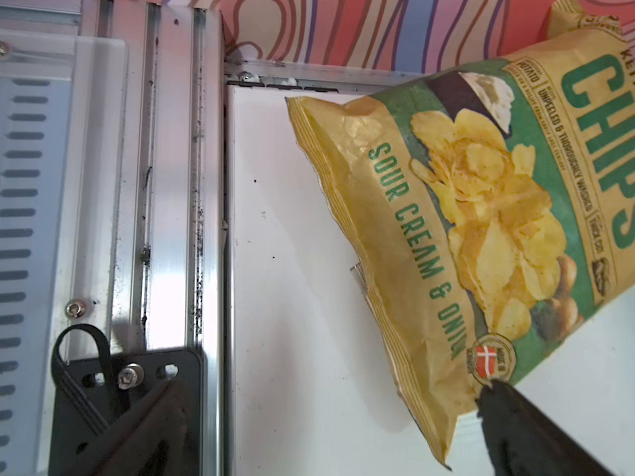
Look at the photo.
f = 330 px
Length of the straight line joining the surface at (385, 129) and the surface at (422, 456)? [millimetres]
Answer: ~192 mm
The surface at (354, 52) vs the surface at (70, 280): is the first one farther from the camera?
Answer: yes
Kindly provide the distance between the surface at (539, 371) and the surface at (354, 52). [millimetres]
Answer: ~274 mm
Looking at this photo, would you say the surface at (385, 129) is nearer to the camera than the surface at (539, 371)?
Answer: yes
